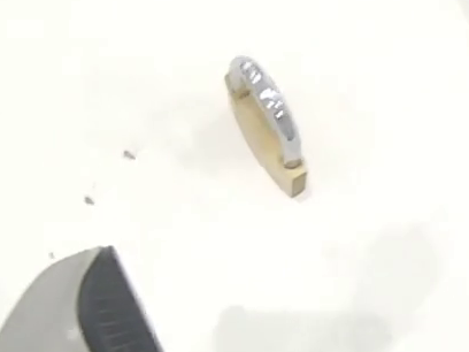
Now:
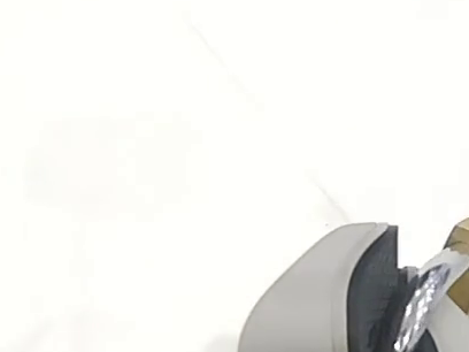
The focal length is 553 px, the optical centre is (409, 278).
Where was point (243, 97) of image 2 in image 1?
out of view
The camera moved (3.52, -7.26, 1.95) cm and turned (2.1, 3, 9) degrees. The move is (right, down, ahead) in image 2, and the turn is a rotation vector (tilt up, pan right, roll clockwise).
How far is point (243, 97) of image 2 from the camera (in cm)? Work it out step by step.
In image 1: out of view, so can't triangulate
Depth: about 22.9 cm
